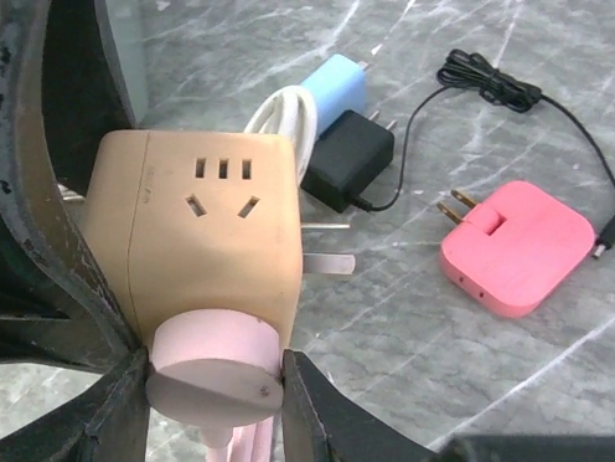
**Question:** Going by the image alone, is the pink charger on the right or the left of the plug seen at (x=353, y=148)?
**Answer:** Right.

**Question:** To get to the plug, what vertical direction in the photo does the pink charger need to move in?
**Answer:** Up.

